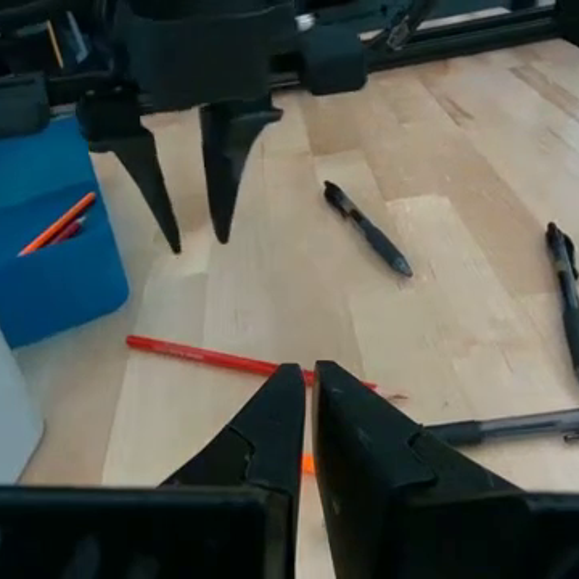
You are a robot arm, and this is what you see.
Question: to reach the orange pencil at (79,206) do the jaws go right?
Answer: No

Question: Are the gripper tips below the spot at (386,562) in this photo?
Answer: No

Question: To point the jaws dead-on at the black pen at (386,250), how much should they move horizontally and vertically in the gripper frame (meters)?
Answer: Right by 0.074m and down by 0.036m

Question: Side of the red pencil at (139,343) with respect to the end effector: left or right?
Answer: Left

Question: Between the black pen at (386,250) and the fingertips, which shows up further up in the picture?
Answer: The black pen at (386,250)

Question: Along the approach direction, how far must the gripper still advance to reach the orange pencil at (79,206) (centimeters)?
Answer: Approximately 37.6cm

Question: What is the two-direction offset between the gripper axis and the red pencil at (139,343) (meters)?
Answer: Left by 0.087m and down by 0.086m

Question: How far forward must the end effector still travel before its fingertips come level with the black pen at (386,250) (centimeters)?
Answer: Approximately 24.4cm

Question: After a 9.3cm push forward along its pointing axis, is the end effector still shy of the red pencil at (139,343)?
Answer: Yes

